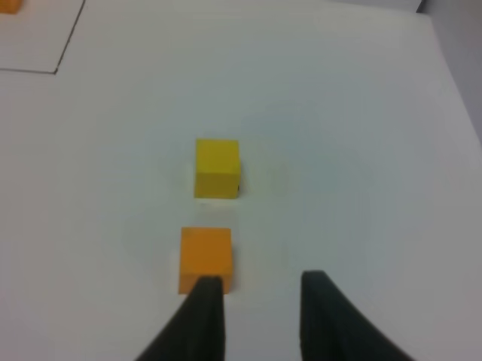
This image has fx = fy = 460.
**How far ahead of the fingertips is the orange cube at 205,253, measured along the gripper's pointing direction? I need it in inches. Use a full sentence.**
The approach depth from the fingertips to the orange cube at 205,253 is about 8.2 inches.

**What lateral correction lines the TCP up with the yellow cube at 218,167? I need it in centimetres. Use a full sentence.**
The left-right offset of the yellow cube at 218,167 with respect to the end effector is 1.6 centimetres to the left.

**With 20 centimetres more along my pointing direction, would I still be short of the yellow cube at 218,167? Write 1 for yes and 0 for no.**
1

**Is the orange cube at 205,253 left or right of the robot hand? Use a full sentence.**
With respect to the fingers, the orange cube at 205,253 is located on the left.

